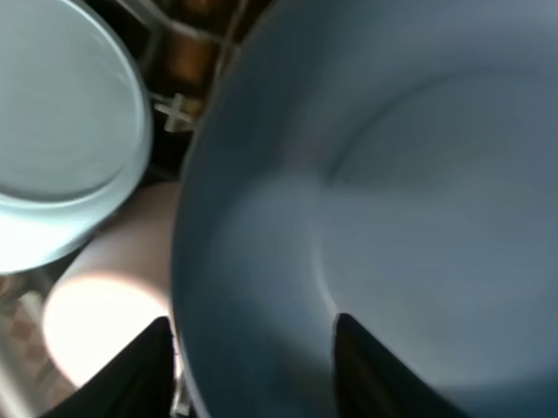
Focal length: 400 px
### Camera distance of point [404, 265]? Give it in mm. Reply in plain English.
From the lens, point [404, 265] is about 147 millimetres away.

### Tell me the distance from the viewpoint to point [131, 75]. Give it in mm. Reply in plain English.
The range from the camera to point [131, 75] is 158 millimetres.

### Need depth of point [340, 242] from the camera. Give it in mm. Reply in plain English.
The depth of point [340, 242] is 146 millimetres.

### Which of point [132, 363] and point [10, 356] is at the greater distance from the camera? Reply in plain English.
Measured from the camera, the farther of point [132, 363] and point [10, 356] is point [10, 356].

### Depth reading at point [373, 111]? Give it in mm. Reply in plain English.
Point [373, 111] sits 135 millimetres from the camera.

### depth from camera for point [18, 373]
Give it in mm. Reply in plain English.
The distance from the camera to point [18, 373] is 152 millimetres.

